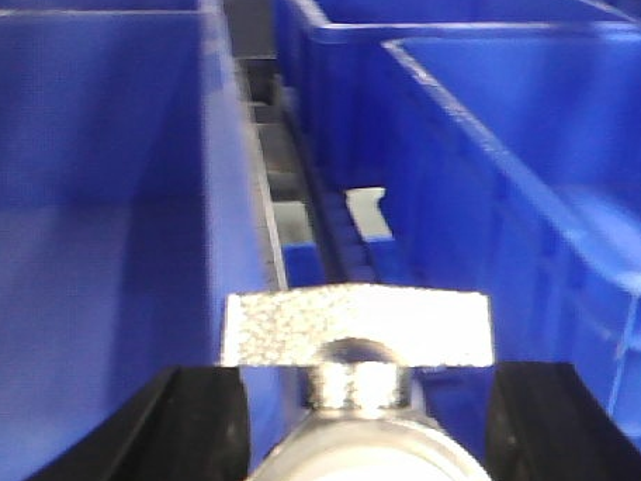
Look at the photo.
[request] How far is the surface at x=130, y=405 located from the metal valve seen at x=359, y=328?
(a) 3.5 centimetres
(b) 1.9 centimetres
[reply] (a)
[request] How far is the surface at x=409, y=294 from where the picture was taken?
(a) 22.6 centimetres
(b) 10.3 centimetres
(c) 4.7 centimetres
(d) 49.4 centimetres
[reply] (b)
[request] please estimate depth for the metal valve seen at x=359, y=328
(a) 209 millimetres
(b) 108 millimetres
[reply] (b)
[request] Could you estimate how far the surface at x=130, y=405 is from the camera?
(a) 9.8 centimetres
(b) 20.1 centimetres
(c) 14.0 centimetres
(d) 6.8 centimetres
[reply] (a)
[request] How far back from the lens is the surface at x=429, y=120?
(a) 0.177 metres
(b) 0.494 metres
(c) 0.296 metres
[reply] (b)
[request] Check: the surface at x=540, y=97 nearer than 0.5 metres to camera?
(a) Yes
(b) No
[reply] (b)
